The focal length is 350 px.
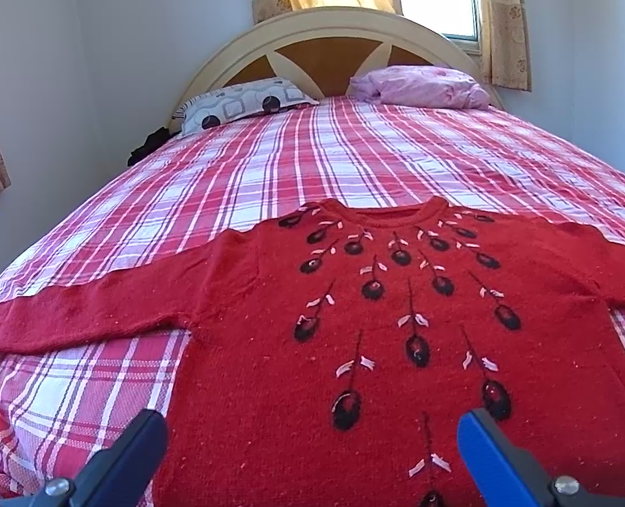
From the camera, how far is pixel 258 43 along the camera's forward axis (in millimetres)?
1655

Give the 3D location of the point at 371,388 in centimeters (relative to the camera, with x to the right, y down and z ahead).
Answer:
(3.9, 8.8, 21.5)

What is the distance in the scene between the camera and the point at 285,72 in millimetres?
1736

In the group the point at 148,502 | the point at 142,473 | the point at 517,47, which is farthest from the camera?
the point at 517,47

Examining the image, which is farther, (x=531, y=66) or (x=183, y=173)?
(x=531, y=66)

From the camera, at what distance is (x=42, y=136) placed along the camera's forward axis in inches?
51.52

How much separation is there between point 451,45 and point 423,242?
1.808m

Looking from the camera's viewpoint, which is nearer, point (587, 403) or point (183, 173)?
point (587, 403)

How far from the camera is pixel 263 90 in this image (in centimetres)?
144.1

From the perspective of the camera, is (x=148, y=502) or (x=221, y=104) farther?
(x=221, y=104)

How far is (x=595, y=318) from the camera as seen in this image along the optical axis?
224 mm

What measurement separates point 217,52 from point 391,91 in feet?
3.325

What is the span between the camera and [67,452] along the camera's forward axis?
18.5 centimetres

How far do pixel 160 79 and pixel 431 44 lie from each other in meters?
1.524

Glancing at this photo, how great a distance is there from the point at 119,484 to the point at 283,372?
17.4cm

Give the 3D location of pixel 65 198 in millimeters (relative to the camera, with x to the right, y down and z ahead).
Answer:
(-1280, -350, 1483)

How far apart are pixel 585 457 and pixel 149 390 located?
32.0 centimetres

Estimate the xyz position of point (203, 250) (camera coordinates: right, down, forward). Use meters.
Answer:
(-0.132, -0.006, 0.409)

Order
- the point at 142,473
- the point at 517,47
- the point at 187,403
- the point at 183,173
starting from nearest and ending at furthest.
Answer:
the point at 142,473 < the point at 187,403 < the point at 183,173 < the point at 517,47

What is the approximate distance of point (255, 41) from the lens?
164.7 cm

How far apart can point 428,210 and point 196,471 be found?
15.15 inches

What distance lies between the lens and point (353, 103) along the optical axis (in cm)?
144.3

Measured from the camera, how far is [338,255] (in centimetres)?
36.6
